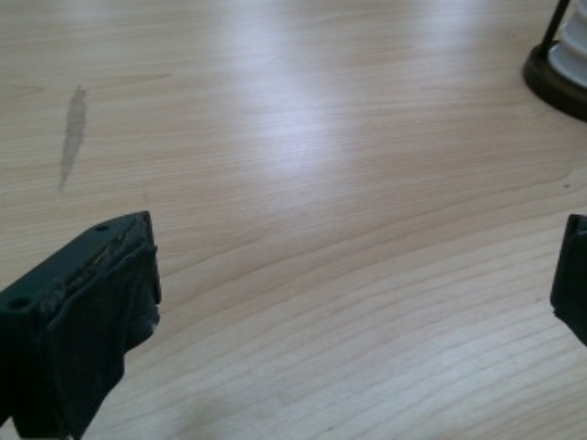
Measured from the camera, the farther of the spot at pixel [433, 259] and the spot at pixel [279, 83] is the spot at pixel [279, 83].
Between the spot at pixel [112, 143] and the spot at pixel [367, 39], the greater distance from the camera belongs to the spot at pixel [367, 39].
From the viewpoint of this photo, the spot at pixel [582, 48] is 229 millimetres away.
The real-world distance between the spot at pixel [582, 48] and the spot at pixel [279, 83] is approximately 184 millimetres.
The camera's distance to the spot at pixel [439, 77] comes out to 264 millimetres.
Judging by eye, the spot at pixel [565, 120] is 232 millimetres from the camera.
